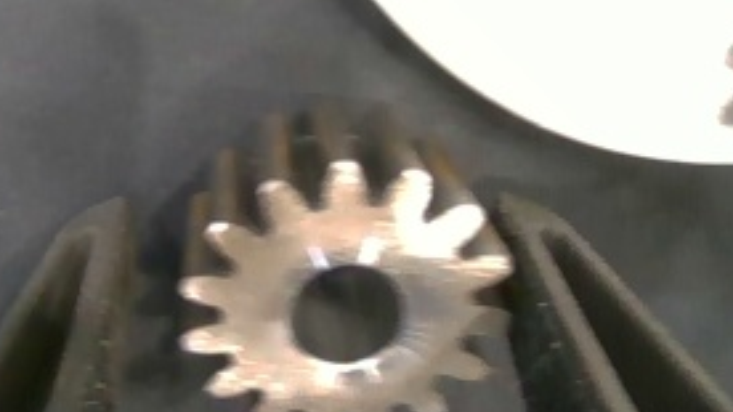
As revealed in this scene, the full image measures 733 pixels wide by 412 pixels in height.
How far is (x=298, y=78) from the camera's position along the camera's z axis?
0.399ft

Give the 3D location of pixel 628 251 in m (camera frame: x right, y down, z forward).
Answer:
(0.040, 0.007, 0.142)

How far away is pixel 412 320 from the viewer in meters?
0.112

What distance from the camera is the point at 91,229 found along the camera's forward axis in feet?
0.359

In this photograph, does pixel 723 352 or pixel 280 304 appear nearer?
pixel 280 304

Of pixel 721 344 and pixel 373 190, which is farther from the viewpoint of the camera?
pixel 721 344

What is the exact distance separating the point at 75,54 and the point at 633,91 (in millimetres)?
76

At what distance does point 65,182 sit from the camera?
123 mm

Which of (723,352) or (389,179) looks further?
(723,352)

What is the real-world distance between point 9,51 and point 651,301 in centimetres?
10.6

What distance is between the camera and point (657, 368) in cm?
9.4

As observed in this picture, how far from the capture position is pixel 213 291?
106 millimetres

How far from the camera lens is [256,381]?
0.375ft

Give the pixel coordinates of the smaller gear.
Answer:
(346, 304)

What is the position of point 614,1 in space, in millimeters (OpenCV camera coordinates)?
(31, -26, 119)

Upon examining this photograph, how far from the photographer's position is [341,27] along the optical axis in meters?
0.120

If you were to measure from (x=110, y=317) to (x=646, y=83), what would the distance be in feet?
0.254
